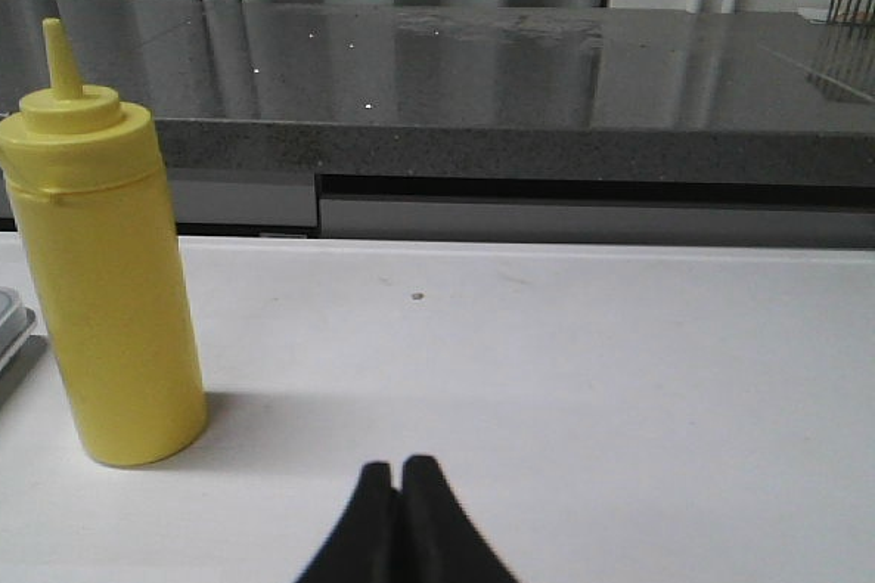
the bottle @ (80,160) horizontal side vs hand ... left
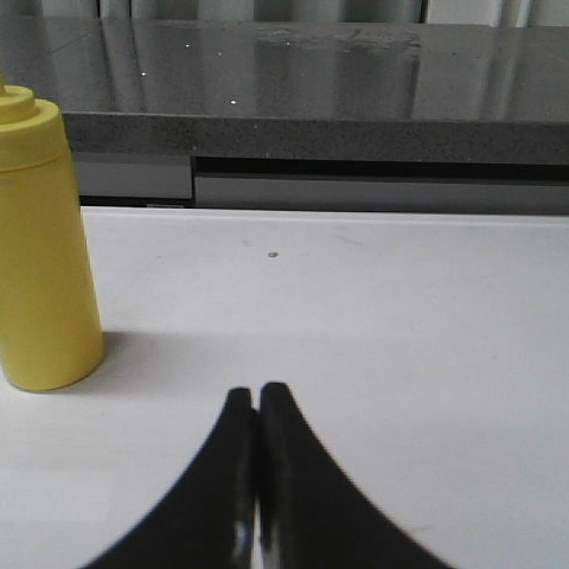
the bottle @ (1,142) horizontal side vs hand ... left
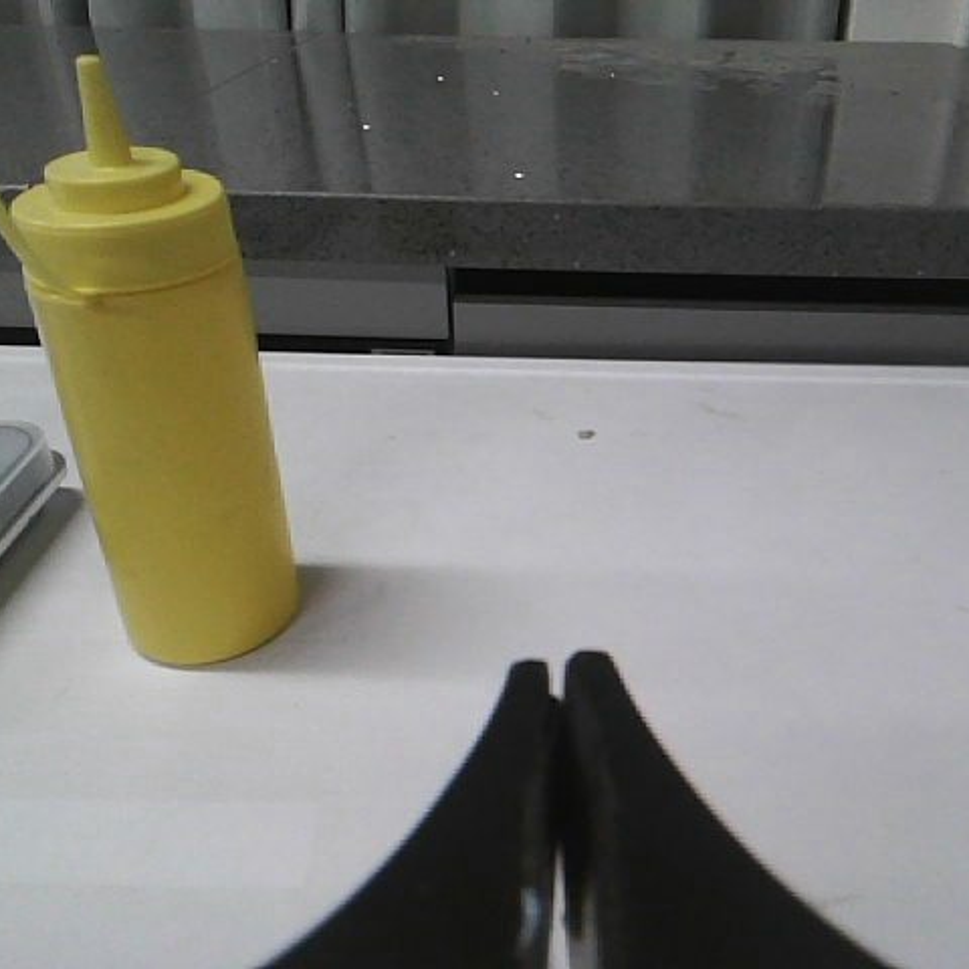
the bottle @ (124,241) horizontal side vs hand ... left
